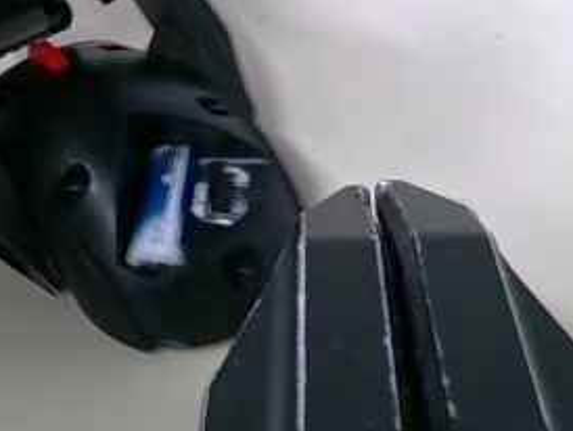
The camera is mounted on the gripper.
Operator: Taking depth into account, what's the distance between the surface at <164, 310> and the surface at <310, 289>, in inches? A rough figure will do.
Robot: Around 5 inches
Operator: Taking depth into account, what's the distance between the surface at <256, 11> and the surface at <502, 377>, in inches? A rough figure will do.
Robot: Around 9 inches
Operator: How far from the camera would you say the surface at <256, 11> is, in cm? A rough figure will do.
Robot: Around 28 centimetres
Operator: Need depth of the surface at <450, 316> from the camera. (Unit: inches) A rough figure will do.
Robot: Around 3 inches
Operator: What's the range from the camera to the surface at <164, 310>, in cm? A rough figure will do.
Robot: Around 18 centimetres
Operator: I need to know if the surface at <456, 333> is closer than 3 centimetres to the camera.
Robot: No
